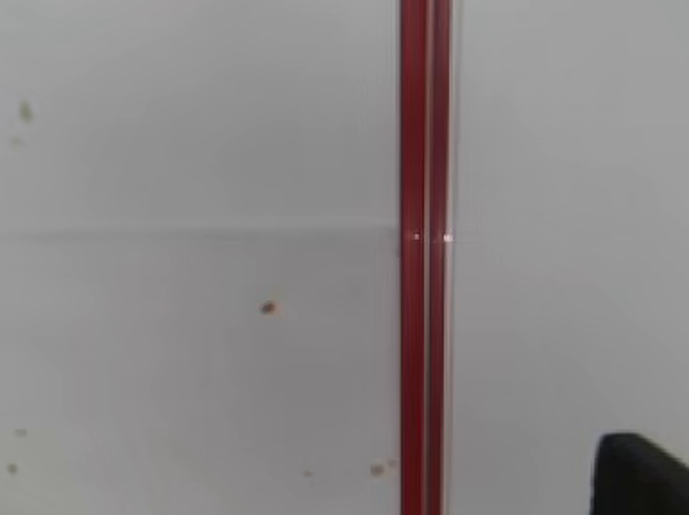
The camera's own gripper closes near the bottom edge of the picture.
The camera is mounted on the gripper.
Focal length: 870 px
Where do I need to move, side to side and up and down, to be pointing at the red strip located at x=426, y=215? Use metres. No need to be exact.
right by 0.03, up by 0.01
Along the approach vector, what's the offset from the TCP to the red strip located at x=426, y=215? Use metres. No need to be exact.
0.09
